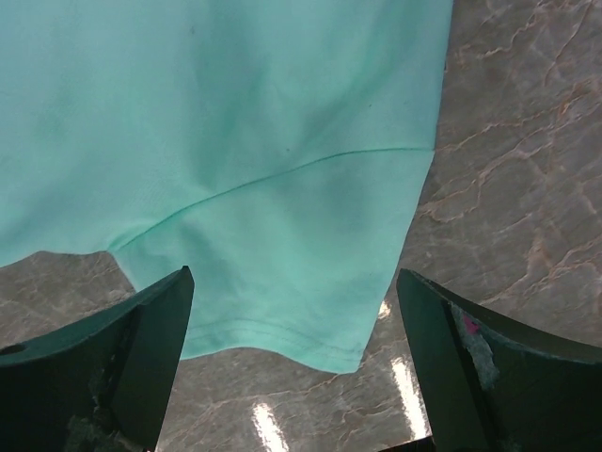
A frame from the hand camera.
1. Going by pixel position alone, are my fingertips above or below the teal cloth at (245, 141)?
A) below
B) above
A
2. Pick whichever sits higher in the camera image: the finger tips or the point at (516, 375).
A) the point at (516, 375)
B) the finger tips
B
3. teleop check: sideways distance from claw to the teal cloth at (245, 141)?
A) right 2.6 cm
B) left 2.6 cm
B
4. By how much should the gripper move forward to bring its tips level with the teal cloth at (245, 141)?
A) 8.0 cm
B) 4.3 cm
A
